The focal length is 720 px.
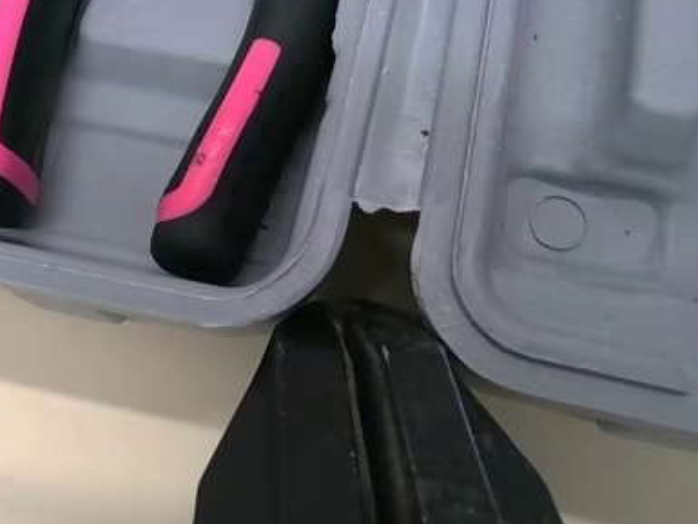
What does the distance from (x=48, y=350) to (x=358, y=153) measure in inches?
2.04

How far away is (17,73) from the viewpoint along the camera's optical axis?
0.092 m

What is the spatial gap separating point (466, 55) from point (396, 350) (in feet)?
0.129

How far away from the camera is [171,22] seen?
10.3 cm

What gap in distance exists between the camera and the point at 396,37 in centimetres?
9.6

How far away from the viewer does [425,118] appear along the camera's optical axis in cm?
9.2

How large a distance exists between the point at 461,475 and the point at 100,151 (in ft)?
0.214

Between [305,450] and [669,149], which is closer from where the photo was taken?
[305,450]

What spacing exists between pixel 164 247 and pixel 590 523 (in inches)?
2.50

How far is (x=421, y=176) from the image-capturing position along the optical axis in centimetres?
8.9

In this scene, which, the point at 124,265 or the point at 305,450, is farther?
the point at 124,265

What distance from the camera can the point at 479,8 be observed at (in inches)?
3.73

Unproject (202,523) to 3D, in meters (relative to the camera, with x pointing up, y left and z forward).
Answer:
(-0.023, 0.013, 0.061)

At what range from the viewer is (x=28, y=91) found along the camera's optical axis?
94 mm

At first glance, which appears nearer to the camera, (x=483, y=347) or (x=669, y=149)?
(x=483, y=347)

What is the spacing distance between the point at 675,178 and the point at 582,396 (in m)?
0.038

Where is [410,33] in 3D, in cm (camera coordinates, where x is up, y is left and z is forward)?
(3.1, -0.8, 9.6)

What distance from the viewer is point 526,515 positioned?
63 millimetres

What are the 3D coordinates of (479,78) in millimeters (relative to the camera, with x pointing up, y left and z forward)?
(23, -16, 92)

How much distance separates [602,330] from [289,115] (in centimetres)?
4.7

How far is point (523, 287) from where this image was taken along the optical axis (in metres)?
0.086
